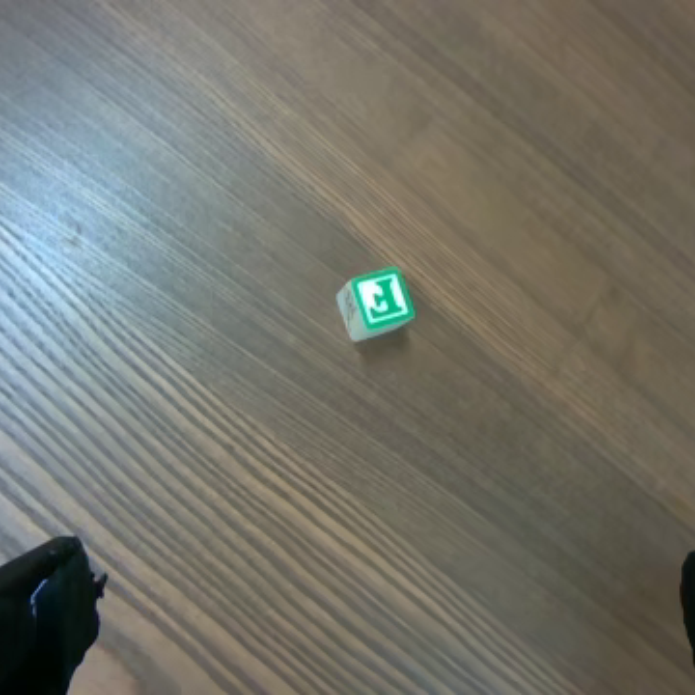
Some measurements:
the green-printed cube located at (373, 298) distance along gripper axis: 23.9 centimetres.
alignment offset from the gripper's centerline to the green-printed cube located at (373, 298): Left by 1.3 centimetres; down by 5.0 centimetres.
